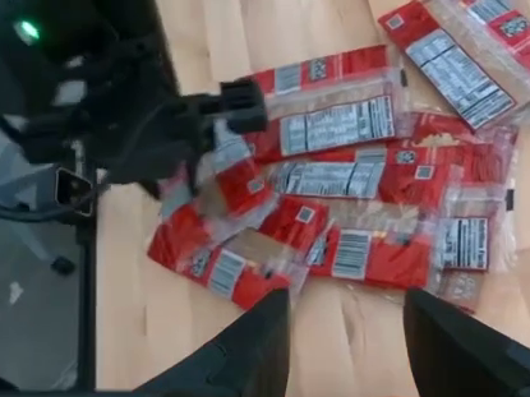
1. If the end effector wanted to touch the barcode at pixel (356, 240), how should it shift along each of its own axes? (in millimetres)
right: 25; down: 70; forward: 222
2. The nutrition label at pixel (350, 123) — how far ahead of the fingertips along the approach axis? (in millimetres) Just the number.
296
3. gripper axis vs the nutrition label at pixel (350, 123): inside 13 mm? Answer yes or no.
no
